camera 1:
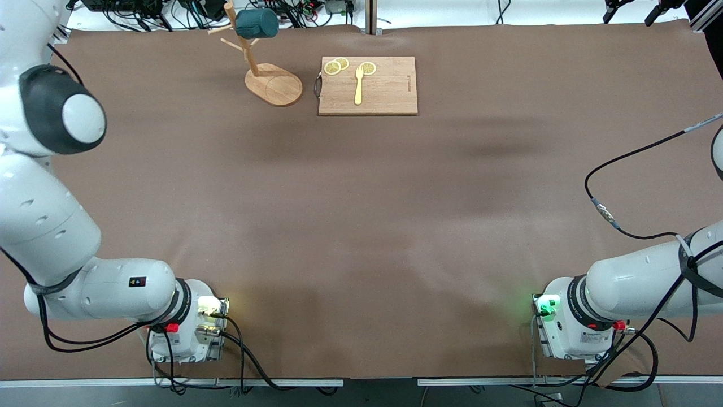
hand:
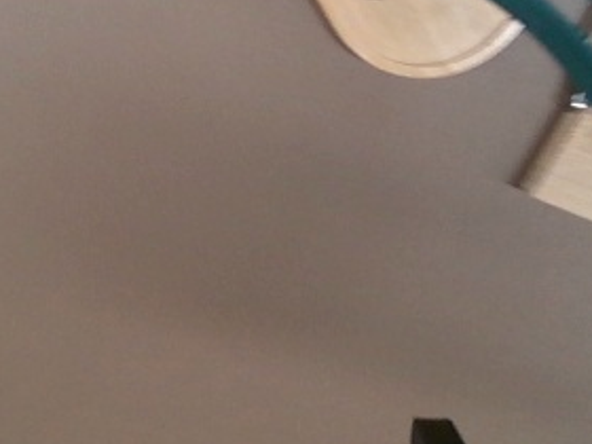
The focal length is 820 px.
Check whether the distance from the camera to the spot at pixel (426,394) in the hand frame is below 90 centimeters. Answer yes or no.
Yes.
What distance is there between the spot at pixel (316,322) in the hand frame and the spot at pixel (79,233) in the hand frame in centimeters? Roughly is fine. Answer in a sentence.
The real-world distance between the spot at pixel (316,322) in the hand frame and the spot at pixel (79,233) in the hand frame is approximately 18 centimeters.
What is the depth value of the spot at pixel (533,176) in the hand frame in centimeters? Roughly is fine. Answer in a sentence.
From the lens, the spot at pixel (533,176) in the hand frame is about 56 centimeters away.
